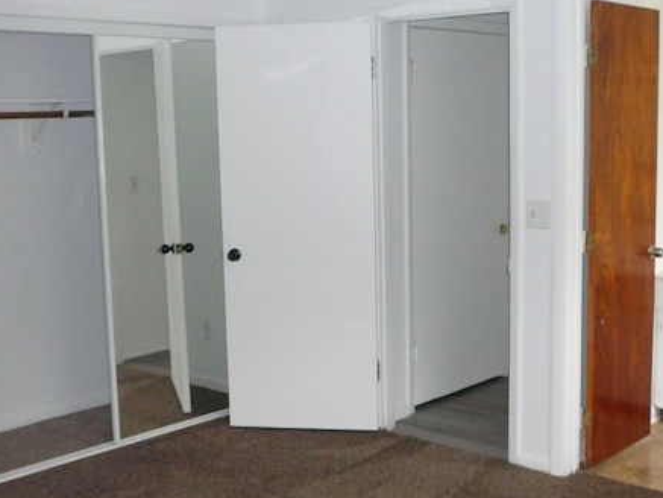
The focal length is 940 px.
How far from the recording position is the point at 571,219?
3.92m

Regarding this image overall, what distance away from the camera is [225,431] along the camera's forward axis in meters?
4.71

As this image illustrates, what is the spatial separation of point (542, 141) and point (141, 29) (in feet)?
6.39

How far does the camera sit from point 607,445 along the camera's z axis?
13.7ft

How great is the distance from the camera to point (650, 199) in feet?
14.1

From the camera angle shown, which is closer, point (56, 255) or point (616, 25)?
point (616, 25)

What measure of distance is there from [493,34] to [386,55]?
1040mm

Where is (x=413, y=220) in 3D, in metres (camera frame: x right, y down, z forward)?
(0.43, -0.15, 4.93)

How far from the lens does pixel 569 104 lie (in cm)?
386

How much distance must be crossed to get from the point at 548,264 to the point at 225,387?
1992 millimetres

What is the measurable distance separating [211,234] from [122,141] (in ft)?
2.51

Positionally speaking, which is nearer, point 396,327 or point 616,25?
point 616,25

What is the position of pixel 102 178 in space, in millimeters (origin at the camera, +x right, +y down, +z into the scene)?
(-1059, -326, 4332)

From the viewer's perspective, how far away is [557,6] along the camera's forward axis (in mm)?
3824

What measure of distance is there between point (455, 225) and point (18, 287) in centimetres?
238

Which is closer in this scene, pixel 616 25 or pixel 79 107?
pixel 616 25

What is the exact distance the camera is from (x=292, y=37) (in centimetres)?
453

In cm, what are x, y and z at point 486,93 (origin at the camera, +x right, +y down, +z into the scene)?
(88, -88, 534)

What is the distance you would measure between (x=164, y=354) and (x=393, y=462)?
53.2 inches

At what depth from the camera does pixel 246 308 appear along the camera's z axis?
470 centimetres

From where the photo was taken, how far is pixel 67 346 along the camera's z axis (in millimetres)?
5117
